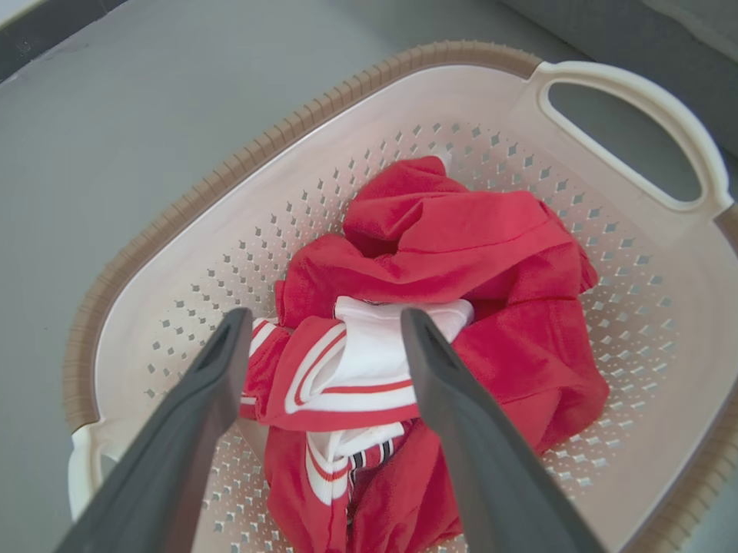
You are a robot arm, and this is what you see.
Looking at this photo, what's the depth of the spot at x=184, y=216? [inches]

~7.4 inches

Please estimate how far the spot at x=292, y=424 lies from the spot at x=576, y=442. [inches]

~6.4 inches

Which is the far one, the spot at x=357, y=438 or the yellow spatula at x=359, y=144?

There isn't a yellow spatula in this view.

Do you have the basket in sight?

yes

